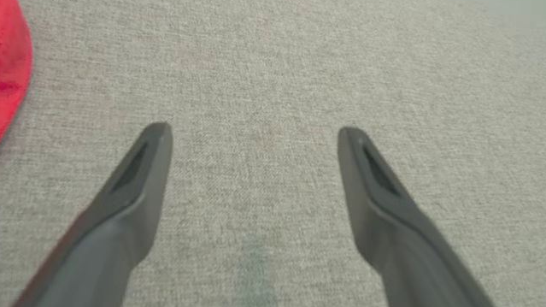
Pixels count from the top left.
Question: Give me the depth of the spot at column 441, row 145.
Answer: 202 mm

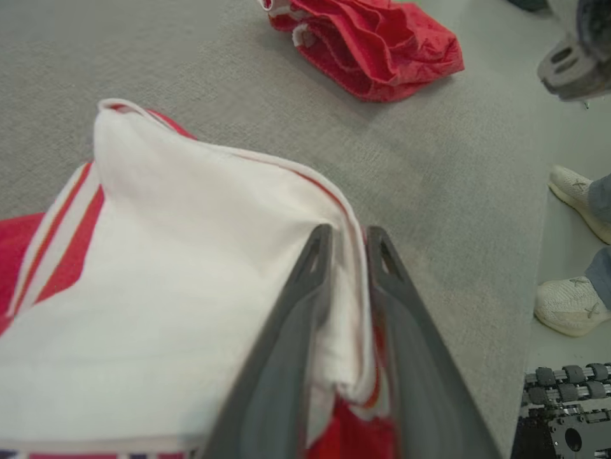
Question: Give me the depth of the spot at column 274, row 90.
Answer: 214 mm

